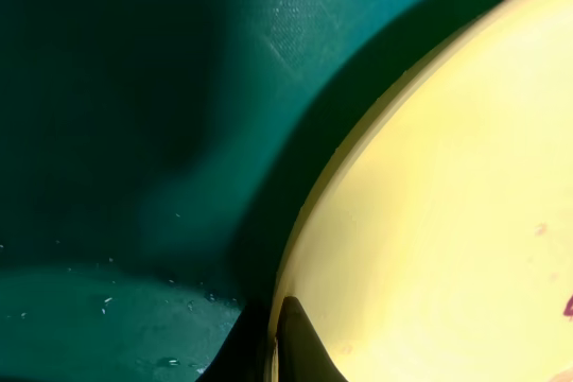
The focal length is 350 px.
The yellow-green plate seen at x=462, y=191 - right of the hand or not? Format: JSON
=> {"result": true}
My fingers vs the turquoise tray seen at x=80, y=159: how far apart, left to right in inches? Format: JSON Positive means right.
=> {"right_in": -1.6}
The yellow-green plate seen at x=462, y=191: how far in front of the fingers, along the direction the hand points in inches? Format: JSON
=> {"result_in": 0.6}
